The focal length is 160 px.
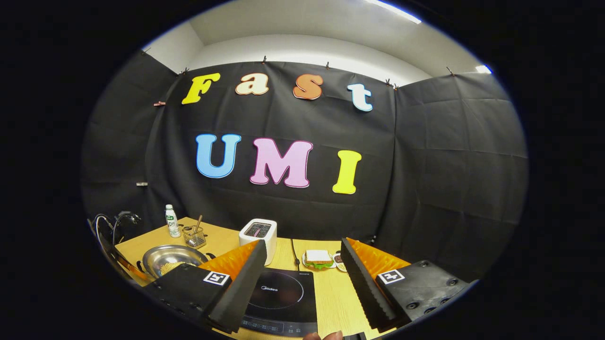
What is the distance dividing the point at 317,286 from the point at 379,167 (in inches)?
36.89

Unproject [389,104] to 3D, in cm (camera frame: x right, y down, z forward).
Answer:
(76.1, -69.4, 106.0)

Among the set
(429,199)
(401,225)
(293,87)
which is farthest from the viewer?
(293,87)

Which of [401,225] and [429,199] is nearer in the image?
[429,199]

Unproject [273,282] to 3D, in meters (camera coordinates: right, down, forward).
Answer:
(-0.093, 0.397, 0.366)

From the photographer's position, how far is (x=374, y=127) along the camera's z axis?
1029 millimetres

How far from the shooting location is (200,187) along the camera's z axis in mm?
877

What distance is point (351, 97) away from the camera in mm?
1044

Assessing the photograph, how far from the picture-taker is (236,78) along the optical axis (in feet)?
3.000

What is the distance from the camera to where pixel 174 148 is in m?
0.782

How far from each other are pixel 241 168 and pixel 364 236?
40.36 inches

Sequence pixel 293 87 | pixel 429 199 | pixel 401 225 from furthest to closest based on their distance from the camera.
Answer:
1. pixel 293 87
2. pixel 401 225
3. pixel 429 199

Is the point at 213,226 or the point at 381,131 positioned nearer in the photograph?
the point at 213,226

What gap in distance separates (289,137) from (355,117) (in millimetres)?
516

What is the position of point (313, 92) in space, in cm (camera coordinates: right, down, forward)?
(8.3, -70.6, 102.8)

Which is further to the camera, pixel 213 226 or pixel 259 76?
pixel 259 76

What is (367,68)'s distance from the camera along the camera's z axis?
45.51 inches

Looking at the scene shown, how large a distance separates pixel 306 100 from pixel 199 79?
3.284 ft

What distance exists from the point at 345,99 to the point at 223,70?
1111 mm

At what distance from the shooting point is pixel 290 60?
105.8 cm

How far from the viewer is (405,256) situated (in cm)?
70.2

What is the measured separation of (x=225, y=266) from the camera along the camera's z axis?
0.081m

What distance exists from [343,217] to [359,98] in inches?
41.13
